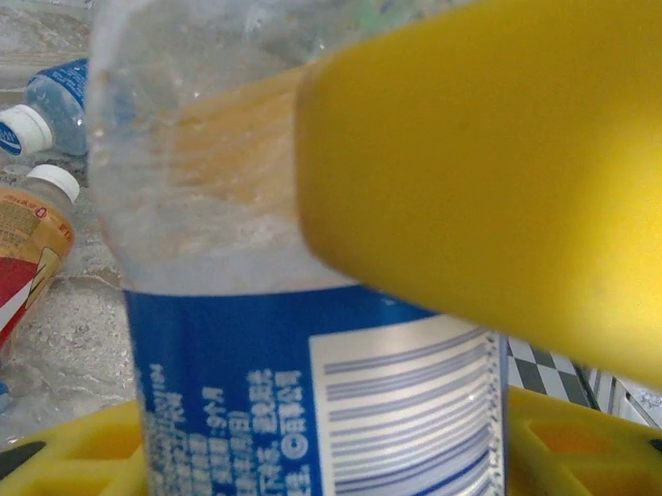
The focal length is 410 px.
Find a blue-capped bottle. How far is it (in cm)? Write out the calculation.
Position in the image: (49, 121)
Edges: (43, 70), (43, 149)
Apparent span = 149 − 70 = 79 px
Actual span ≈ 5.6 cm
Distance from the camera = focal length × actual span ÷ apparent span = 410 × 5.6 ÷ 79 = 29.1 cm
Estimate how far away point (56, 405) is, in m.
0.23
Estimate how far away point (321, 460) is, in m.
0.05
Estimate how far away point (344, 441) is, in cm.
4.7
